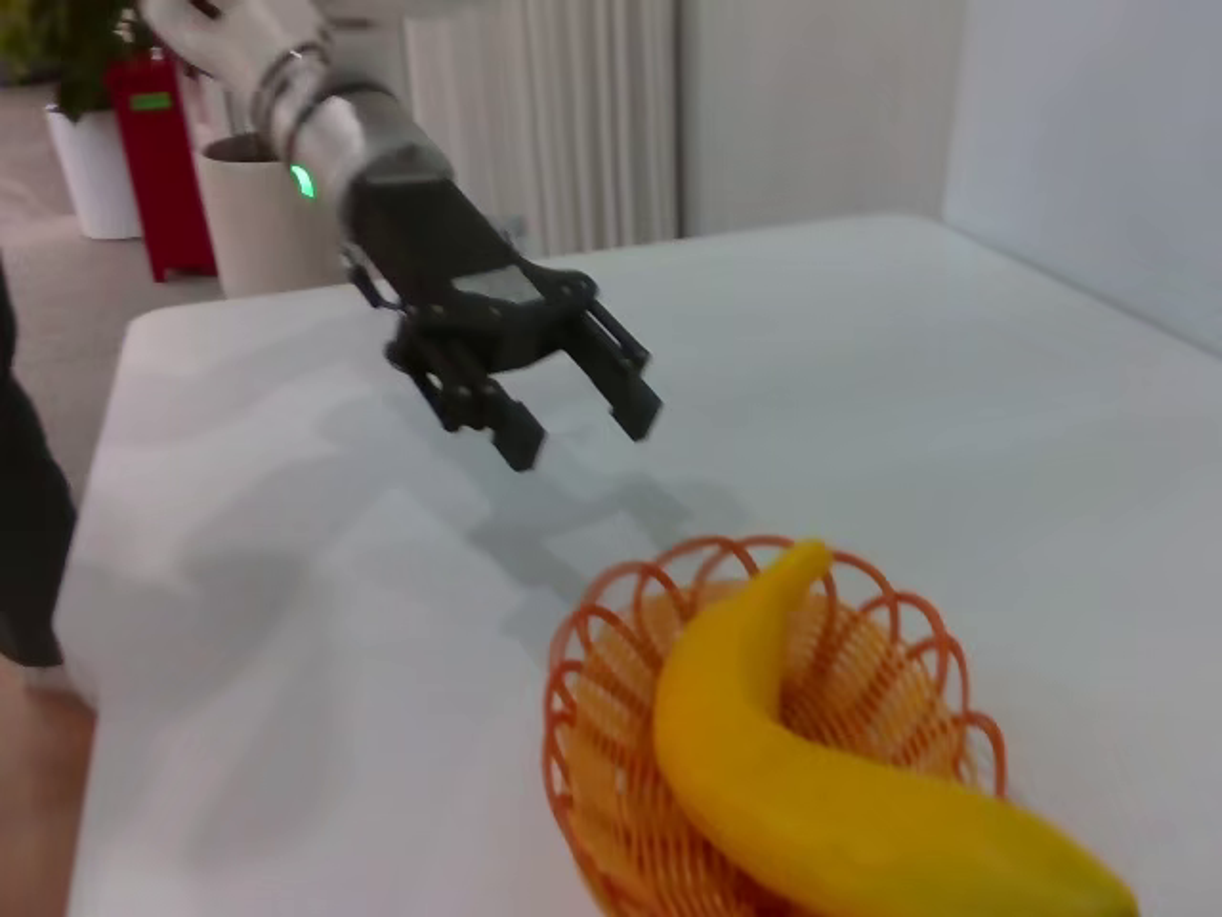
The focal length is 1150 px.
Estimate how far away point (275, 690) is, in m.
0.418
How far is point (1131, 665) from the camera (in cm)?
40.3
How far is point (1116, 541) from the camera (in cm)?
47.7
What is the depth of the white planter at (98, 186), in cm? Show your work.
Real size ≈ 30.9 cm
Edge pixels: (81, 119), (111, 237)
Size in pixels = sqrt((111 - 81)^2 + (237 - 119)^2) = 122 px
Distance from the camera = focal length * real size / size in pixels = 1150 * 30.9 / 122 = 291.3 cm
